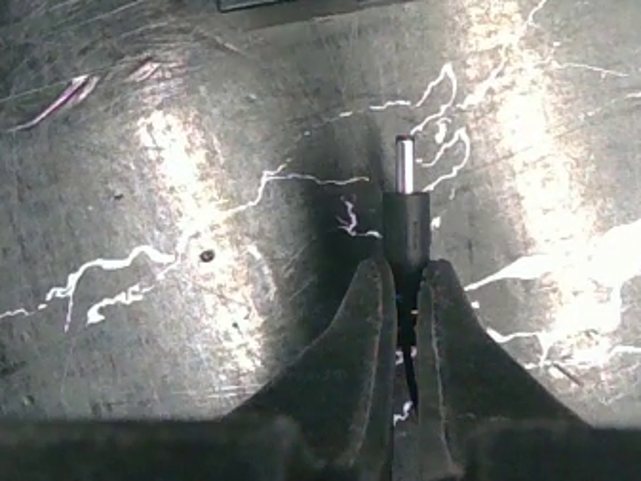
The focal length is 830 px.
sensor-to-spot at pixel (242, 229) distance - 0.17 m
camera depth of the spot at pixel (569, 14) - 0.16 m
the spot at pixel (291, 151) → the spot at pixel (139, 128) length - 0.03 m
the spot at pixel (352, 263) vs the spot at pixel (360, 327) nearer - the spot at pixel (360, 327)
